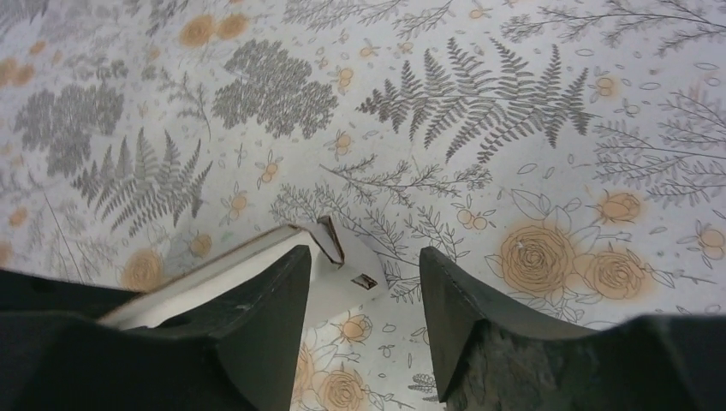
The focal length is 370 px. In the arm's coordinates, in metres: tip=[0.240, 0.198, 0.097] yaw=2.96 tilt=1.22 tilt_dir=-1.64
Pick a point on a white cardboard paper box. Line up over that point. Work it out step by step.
White cardboard paper box: pixel (346, 271)
Where the gripper would land: (409, 284)
Offset right in the image ≈ -0.021 m
Offset up in the image ≈ 0.000 m
Image right, in the arm's axes = (cos(yaw), sin(yaw)) = (cos(2.96), sin(2.96)) = (-0.984, 0.181)
Image up, in the arm's axes = (-sin(yaw), cos(yaw)) = (-0.181, -0.984)
Move = offset right × image right + offset up × image up = -0.021 × (-0.984, 0.181) + 0.000 × (-0.181, -0.984) = (0.021, -0.004) m
Goal = tip + move = (0.240, 0.198) + (0.021, -0.004) = (0.261, 0.194) m
Length of the move = √(0.021² + (-0.004)²) = 0.021 m
Lined up before moving (within 0.02 m)? 0.021 ≥ 0.02, so no
